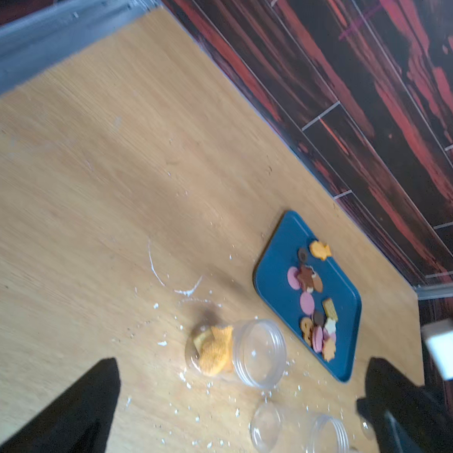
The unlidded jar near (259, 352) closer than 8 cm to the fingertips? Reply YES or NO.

NO.

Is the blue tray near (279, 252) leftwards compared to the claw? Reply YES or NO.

NO.

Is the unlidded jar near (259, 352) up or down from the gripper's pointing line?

Down.

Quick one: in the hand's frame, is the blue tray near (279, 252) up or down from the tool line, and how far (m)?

Down: 0.194 m.

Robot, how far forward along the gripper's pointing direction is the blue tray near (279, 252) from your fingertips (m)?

0.383 m.

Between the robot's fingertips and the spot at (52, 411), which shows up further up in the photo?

The robot's fingertips.

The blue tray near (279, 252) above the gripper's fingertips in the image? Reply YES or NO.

YES.

